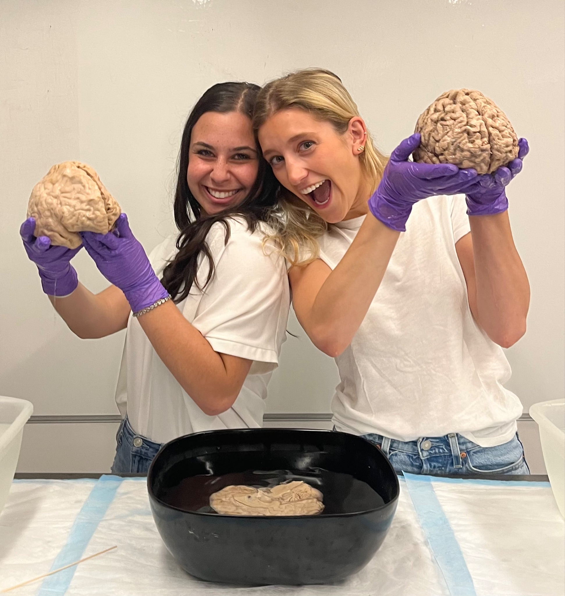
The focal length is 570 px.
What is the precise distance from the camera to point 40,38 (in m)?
2.04

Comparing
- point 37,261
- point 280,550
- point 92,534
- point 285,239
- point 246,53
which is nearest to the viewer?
point 280,550

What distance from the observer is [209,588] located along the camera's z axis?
0.83 meters

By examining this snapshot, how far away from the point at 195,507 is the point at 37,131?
5.47 feet

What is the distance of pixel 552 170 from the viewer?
211cm

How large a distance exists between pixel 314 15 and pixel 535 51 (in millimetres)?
802

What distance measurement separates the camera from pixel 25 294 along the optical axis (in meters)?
2.17

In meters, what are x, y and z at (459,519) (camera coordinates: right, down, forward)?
(0.31, 0.39, 1.00)

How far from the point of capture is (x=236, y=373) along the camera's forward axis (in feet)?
4.43

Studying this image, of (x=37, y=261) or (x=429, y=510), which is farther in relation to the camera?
(x=37, y=261)

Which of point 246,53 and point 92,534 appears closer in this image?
point 92,534

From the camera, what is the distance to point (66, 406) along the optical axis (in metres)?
2.23

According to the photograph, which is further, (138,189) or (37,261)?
(138,189)

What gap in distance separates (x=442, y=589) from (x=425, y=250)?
2.66 ft

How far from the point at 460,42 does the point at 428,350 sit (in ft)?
4.20

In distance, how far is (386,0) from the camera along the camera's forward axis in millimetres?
2037

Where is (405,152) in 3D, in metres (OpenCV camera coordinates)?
(0.24, -0.28, 1.12)

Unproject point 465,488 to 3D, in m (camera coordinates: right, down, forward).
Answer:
(0.35, 0.37, 1.10)

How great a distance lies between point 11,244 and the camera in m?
2.14

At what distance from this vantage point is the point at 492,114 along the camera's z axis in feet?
3.46

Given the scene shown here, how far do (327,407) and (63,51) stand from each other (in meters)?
1.63

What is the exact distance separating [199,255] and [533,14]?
1549 mm

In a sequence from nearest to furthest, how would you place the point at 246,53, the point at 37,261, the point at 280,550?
the point at 280,550
the point at 37,261
the point at 246,53
